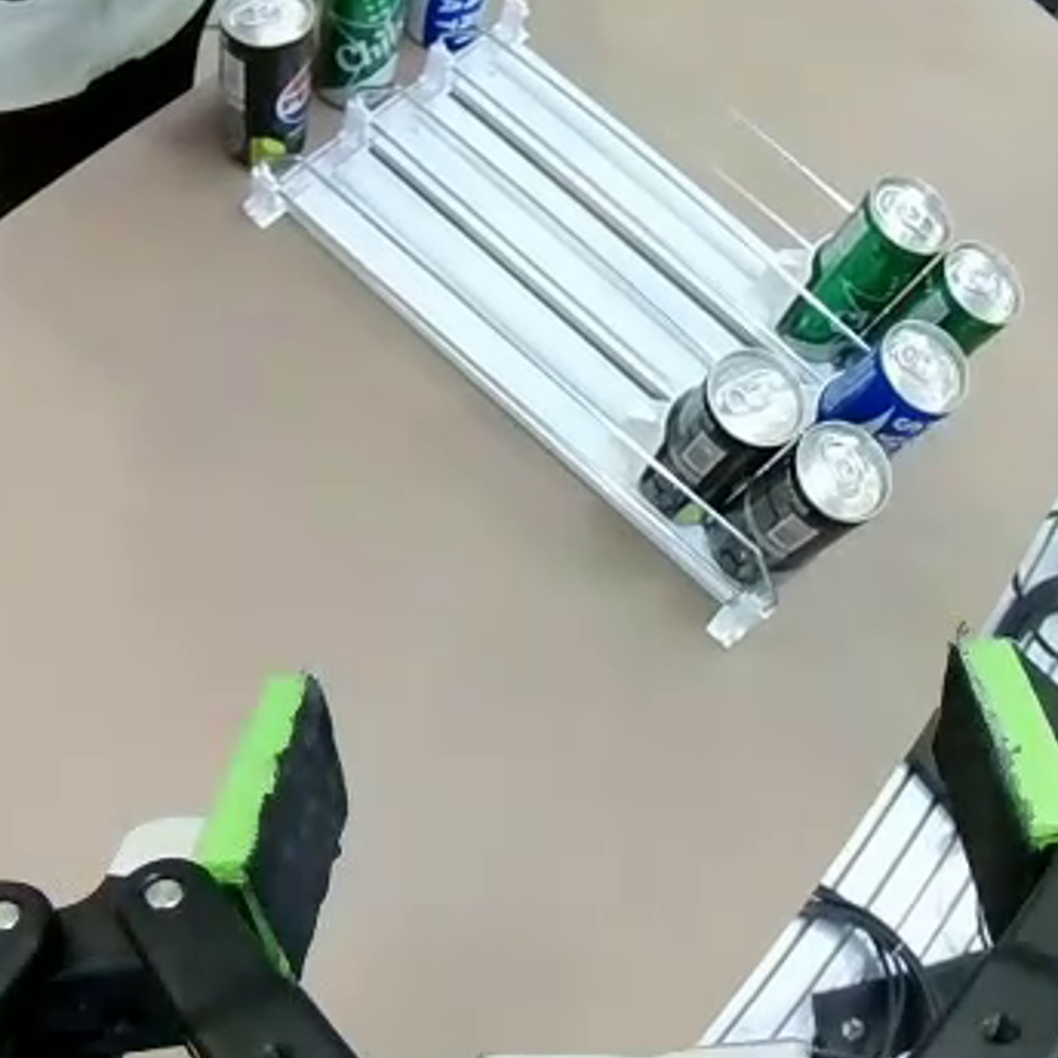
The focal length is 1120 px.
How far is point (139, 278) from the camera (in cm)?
60.7
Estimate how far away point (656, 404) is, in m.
0.65
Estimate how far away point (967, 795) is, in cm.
12.9
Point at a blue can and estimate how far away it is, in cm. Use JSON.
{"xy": [905, 385], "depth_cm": 53.1}
